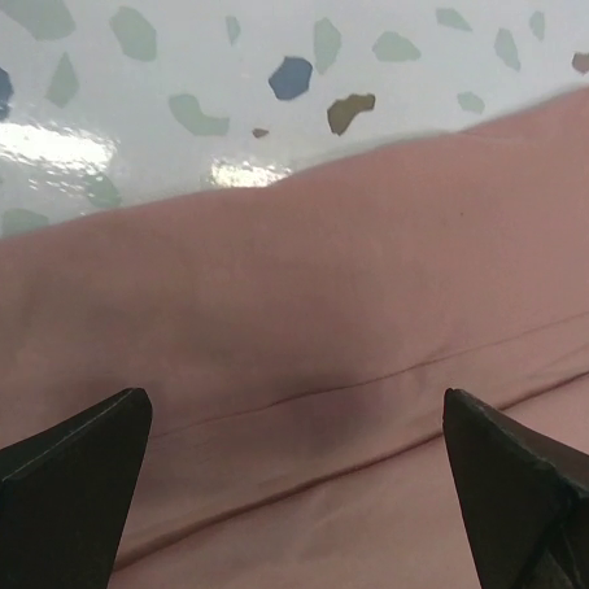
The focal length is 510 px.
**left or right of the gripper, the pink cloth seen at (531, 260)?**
Right

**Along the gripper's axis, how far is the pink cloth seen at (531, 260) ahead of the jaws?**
6.9 centimetres

